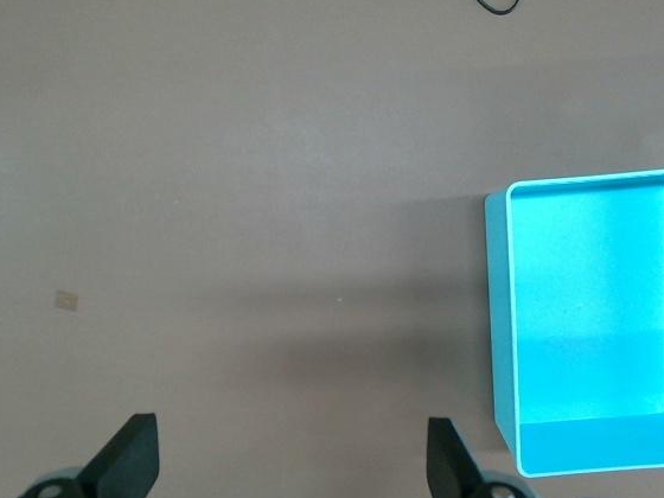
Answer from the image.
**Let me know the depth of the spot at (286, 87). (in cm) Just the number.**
55.2

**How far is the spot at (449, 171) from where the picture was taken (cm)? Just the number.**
55.9

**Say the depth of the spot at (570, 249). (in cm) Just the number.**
56.5

